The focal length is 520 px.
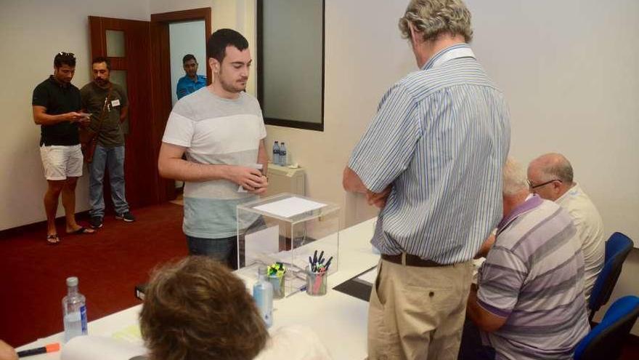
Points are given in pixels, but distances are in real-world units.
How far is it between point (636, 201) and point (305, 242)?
197 centimetres

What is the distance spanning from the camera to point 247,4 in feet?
16.0

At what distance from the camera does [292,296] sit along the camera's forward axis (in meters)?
2.01

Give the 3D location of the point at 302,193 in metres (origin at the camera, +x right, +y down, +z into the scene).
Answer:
(-0.16, 0.13, 4.81)

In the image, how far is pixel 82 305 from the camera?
5.30ft

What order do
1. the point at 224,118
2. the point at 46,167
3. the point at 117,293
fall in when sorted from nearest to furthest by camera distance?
the point at 224,118, the point at 117,293, the point at 46,167

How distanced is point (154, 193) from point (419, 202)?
5.24 metres

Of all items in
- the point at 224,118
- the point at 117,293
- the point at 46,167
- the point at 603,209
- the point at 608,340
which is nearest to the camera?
the point at 608,340

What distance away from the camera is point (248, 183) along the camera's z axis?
226 centimetres

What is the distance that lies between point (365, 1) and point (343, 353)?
309cm

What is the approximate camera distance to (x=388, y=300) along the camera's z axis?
1428mm

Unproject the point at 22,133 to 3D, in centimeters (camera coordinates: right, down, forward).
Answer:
(-283, -44, 492)

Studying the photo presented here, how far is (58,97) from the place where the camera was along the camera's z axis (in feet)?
15.0

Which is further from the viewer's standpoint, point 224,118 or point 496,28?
point 496,28

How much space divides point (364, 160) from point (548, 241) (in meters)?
0.77

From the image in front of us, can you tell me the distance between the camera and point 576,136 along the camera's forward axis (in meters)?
3.13

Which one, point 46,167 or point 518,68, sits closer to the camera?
point 518,68

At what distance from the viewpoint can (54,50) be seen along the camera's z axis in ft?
16.5

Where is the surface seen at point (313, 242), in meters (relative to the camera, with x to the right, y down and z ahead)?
(-0.03, 0.30, 2.44)

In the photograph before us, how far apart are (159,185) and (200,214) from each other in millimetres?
4057

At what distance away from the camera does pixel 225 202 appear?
2.31 metres

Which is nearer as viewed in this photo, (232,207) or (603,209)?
(232,207)

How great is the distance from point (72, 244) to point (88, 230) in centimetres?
36
